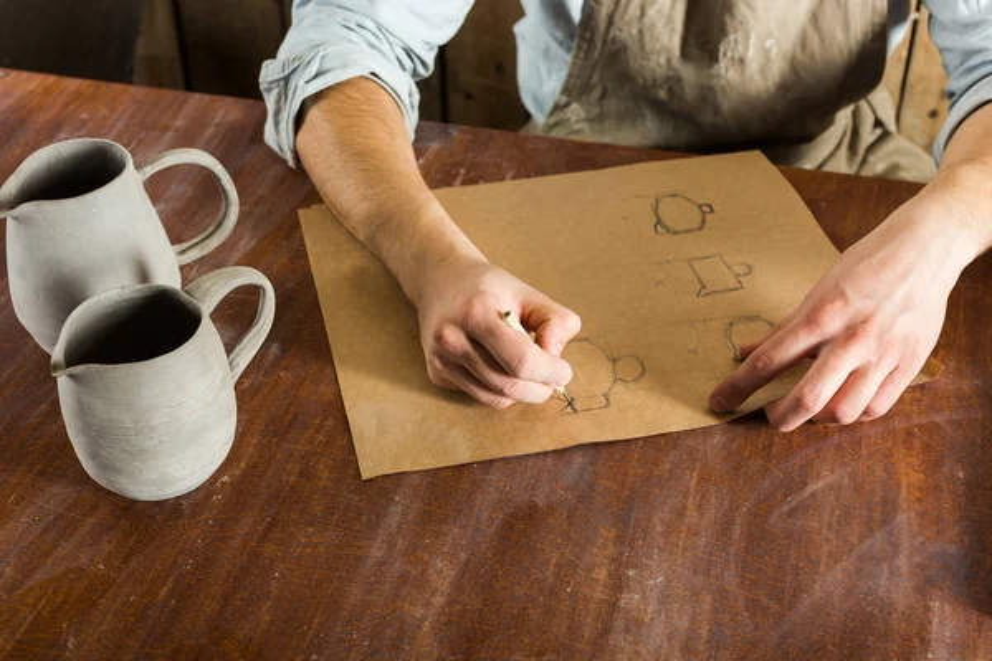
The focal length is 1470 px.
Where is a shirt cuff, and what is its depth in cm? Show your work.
Pixel: (323, 76)
Edge pixels: (265, 101), (404, 71)
Apparent size = sqrt((404 - 265)^2 + (101 - 71)^2) = 142 px
Real size ≈ 11.2 cm
Distance from the camera = focal length * real size / apparent size = 1470 * 11.2 / 142 = 115.9 cm
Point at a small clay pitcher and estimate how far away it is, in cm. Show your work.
Pixel: (154, 382)
Edge pixels: (104, 486), (209, 273)
Apparent size = sqrt((209 - 104)^2 + (486 - 273)^2) = 237 px
Real size ≈ 13.4 cm
Distance from the camera = focal length * real size / apparent size = 1470 * 13.4 / 237 = 83.1 cm
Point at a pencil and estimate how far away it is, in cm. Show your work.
Pixel: (519, 328)
Edge pixels: (506, 311), (577, 412)
Apparent size = sqrt((577 - 506)^2 + (412 - 311)^2) = 123 px
Real size ≈ 7.9 cm
Distance from the camera = focal length * real size / apparent size = 1470 * 7.9 / 123 = 94.4 cm
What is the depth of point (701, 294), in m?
1.02
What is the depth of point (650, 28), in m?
1.26
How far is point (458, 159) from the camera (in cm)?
116.2
